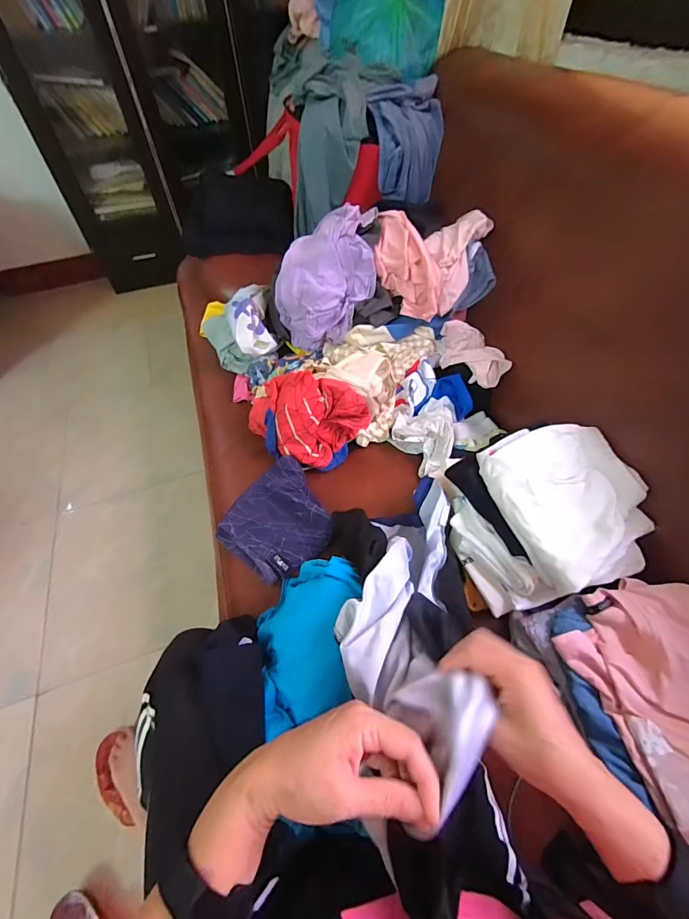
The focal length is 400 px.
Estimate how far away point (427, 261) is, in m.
0.690
